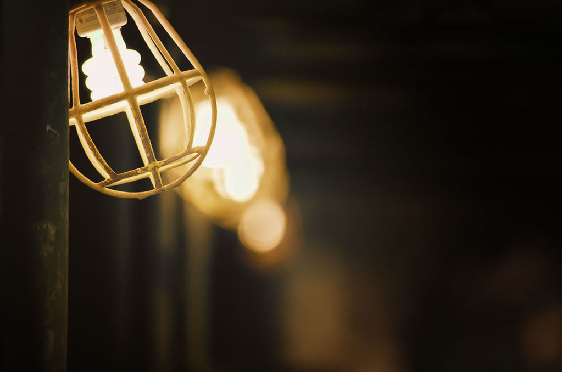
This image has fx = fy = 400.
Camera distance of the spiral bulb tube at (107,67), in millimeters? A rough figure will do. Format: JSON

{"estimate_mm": 352}

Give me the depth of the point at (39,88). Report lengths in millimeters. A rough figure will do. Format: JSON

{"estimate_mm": 290}

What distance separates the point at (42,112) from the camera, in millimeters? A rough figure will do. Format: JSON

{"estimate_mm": 291}

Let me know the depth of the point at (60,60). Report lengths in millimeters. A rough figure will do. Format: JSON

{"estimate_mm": 300}

